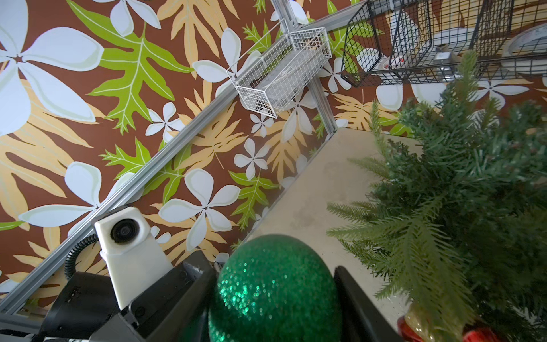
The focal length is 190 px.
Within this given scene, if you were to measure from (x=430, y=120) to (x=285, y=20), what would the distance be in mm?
593

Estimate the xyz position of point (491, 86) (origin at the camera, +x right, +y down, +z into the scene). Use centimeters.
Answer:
(46.9, -16.7, 41.0)

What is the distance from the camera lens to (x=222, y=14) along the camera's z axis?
0.537 metres

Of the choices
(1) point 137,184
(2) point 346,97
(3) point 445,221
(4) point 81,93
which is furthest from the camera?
(2) point 346,97

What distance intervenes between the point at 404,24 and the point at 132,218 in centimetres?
60.3

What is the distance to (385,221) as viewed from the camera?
0.189m

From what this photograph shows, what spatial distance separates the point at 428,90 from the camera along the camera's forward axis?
50.1 centimetres

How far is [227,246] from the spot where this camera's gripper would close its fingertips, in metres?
0.722

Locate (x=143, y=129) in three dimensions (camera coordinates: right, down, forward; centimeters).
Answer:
(-33.8, -10.0, 50.4)

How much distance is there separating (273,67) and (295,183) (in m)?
0.403

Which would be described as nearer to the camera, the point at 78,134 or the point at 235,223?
the point at 78,134

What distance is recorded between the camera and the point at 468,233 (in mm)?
176

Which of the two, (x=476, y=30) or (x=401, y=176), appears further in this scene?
(x=476, y=30)

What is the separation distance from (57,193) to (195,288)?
1.947 ft

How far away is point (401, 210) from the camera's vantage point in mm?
199

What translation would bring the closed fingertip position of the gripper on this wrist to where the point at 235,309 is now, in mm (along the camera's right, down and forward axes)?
(-14, -3, -25)

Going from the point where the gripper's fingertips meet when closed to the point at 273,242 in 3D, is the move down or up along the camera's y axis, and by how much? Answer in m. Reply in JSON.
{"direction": "up", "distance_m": 0.021}

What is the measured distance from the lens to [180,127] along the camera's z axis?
551 mm

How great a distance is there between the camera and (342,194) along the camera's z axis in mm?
627

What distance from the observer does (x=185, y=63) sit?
51.8 centimetres

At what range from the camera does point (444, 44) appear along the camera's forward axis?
389 mm

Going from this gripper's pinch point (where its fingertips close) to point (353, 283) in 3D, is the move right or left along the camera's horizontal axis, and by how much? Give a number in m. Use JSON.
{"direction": "right", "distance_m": 0.031}

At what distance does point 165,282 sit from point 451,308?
8.68 inches

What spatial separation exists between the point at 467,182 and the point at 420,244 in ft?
0.250

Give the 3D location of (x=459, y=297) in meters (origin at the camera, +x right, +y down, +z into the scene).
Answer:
(0.117, 0.074, 0.119)

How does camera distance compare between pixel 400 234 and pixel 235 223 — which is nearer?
pixel 400 234

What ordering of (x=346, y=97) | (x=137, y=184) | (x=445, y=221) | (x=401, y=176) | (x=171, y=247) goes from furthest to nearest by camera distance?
1. (x=346, y=97)
2. (x=171, y=247)
3. (x=137, y=184)
4. (x=445, y=221)
5. (x=401, y=176)
